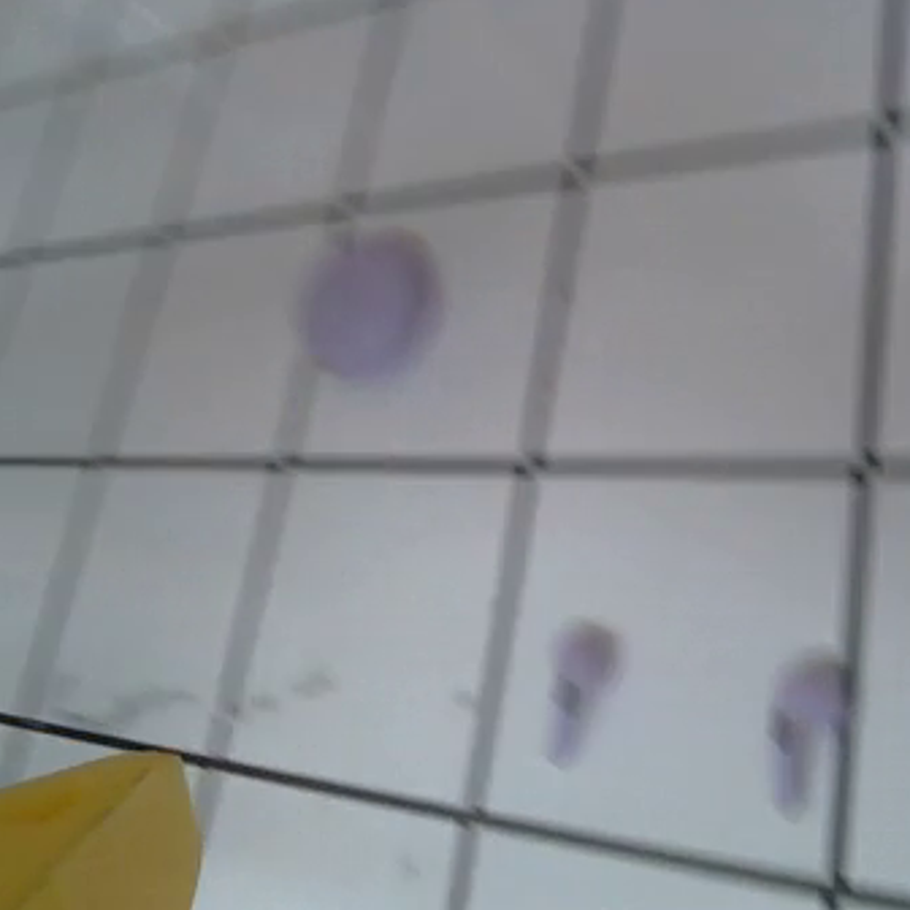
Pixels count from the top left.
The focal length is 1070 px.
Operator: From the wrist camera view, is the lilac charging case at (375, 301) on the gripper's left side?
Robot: Yes
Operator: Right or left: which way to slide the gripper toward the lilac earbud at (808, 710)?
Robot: For the lilac earbud at (808, 710), it's right.
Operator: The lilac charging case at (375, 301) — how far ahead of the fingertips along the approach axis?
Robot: About 10.8in along the axis.
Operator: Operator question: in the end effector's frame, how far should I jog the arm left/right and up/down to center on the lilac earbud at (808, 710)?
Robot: Move the gripper 2.3in right and 4.2in down.
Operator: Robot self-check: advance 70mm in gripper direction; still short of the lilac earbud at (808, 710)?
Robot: Yes
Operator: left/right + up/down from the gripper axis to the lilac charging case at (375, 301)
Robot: The gripper should go 2.6in left and 2.3in down.
